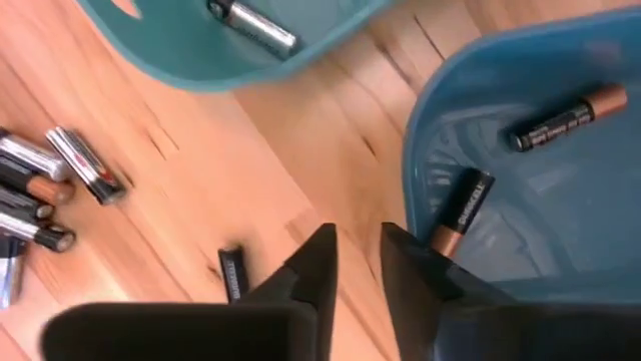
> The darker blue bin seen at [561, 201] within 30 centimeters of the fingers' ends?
Yep
